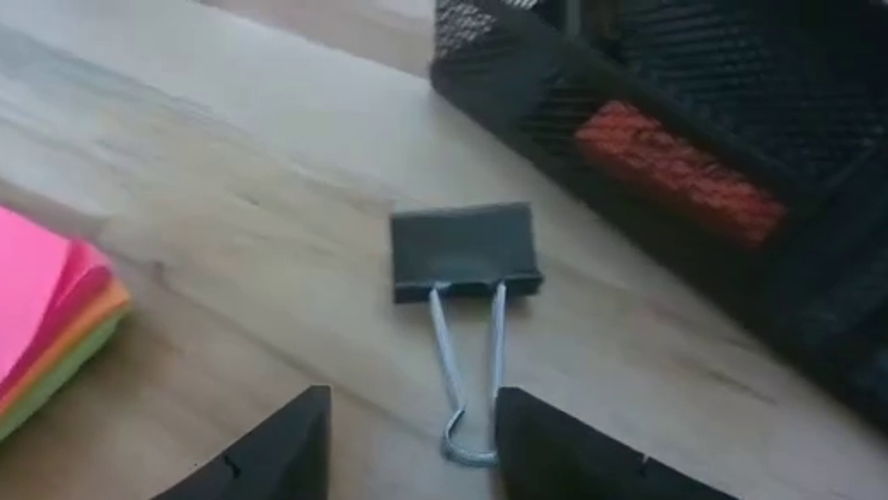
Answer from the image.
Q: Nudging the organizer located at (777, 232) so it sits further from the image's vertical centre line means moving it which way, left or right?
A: right
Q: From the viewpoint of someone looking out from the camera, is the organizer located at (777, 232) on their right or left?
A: right
